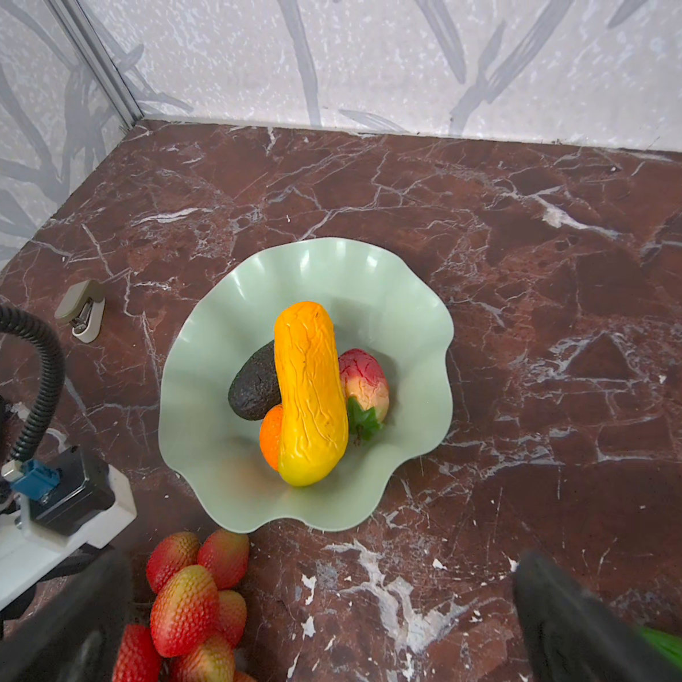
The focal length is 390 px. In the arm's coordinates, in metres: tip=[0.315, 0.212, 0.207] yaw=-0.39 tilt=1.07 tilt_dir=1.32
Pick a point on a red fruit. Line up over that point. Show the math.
Red fruit: pixel (185, 608)
Going straight down, the gripper lands at: (391, 600)
Offset right in the picture ~ -0.102 m
Offset up in the picture ~ -0.004 m
Picture right, in the arm's axes = (cos(yaw), sin(yaw)) = (cos(-0.39), sin(-0.39)) = (0.925, -0.380)
Picture up, in the arm's axes = (-sin(yaw), cos(yaw)) = (0.380, 0.925)
Move = offset right * picture right + offset up * picture up = -0.102 * (0.925, -0.380) + (-0.004) * (0.380, 0.925) = (-0.096, 0.035) m
Target = tip + move = (0.315, 0.212) + (-0.096, 0.035) = (0.219, 0.247) m
Length of the move = sqrt((-0.096)**2 + 0.035**2) = 0.102 m
Lined up already (within 0.02 m)? 0.102 >= 0.02, so no
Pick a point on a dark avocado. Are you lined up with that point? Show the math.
Dark avocado: pixel (254, 391)
Going straight down, the gripper lands at: (391, 600)
Offset right in the picture ~ -0.087 m
Offset up in the picture ~ 0.131 m
Picture right, in the arm's axes = (cos(yaw), sin(yaw)) = (cos(-0.39), sin(-0.39)) = (0.925, -0.380)
Picture up, in the arm's axes = (-sin(yaw), cos(yaw)) = (0.380, 0.925)
Move = offset right * picture right + offset up * picture up = -0.087 * (0.925, -0.380) + 0.131 * (0.380, 0.925) = (-0.031, 0.154) m
Target = tip + move = (0.315, 0.212) + (-0.031, 0.154) = (0.284, 0.366) m
Length of the move = sqrt((-0.031)**2 + 0.154**2) = 0.157 m
Lined up (within 0.02 m)? 0.157 >= 0.02, so no
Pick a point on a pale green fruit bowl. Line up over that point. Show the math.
Pale green fruit bowl: pixel (391, 319)
Going straight down, the gripper lands at: (391, 600)
Offset right in the picture ~ 0.024 m
Offset up in the picture ~ 0.183 m
Picture right, in the arm's axes = (cos(yaw), sin(yaw)) = (cos(-0.39), sin(-0.39)) = (0.925, -0.380)
Picture up, in the arm's axes = (-sin(yaw), cos(yaw)) = (0.380, 0.925)
Move = offset right * picture right + offset up * picture up = 0.024 * (0.925, -0.380) + 0.183 * (0.380, 0.925) = (0.092, 0.160) m
Target = tip + move = (0.315, 0.212) + (0.092, 0.160) = (0.407, 0.372) m
Length of the move = sqrt(0.092**2 + 0.160**2) = 0.185 m
Lined up already (within 0.02 m)? 0.185 >= 0.02, so no
